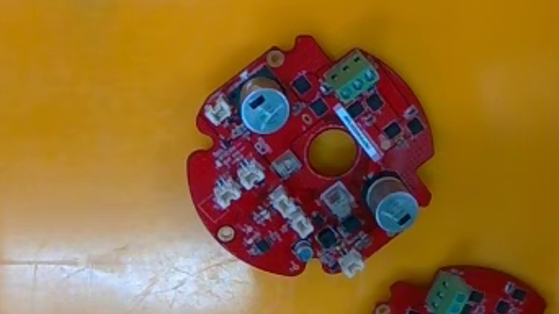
For the circuit board at (260,187), the width is 9.0 centimeters.
The range from the camera to the circuit board at (260,187) is 23.7 centimeters.
